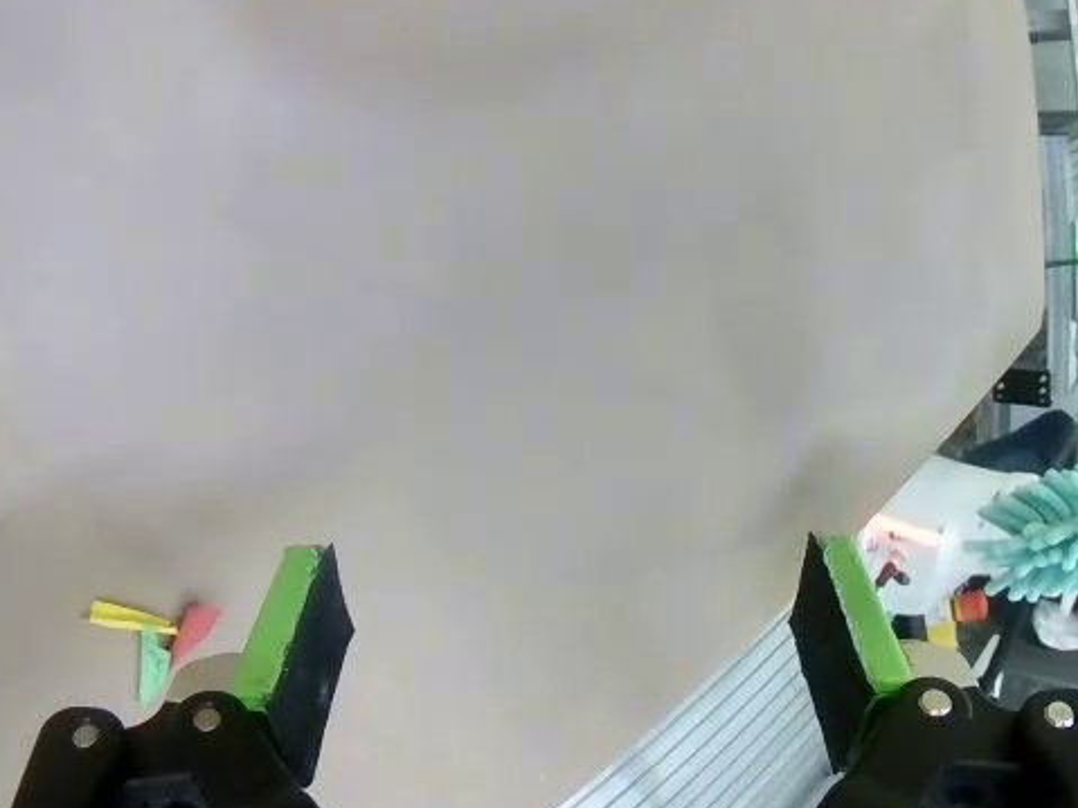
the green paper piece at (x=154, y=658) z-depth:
217 mm
